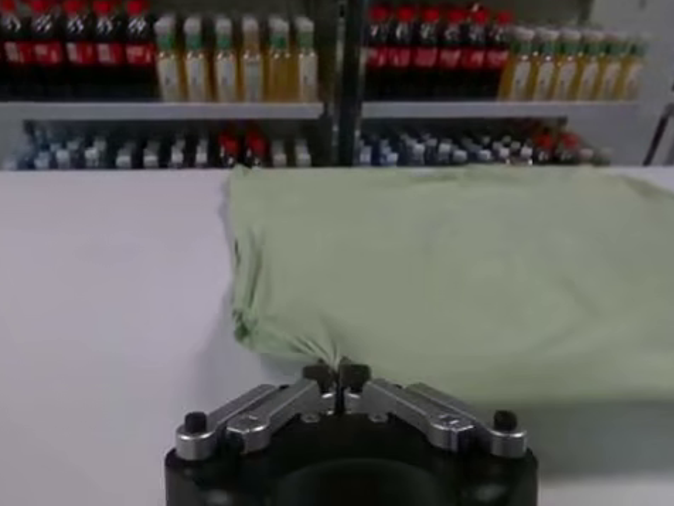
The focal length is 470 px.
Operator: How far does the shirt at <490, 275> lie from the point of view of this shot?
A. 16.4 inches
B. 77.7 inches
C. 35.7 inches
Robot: A.
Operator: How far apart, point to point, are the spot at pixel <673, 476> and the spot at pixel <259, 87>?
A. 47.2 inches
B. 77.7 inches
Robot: A.
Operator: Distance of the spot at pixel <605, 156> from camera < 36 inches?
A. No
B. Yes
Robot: A.
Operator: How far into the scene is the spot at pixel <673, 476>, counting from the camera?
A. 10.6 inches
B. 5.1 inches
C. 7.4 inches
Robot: A.
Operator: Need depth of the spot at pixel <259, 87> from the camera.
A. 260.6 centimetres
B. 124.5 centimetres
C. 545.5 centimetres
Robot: B.
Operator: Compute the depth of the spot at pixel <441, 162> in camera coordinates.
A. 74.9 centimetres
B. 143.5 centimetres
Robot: B.
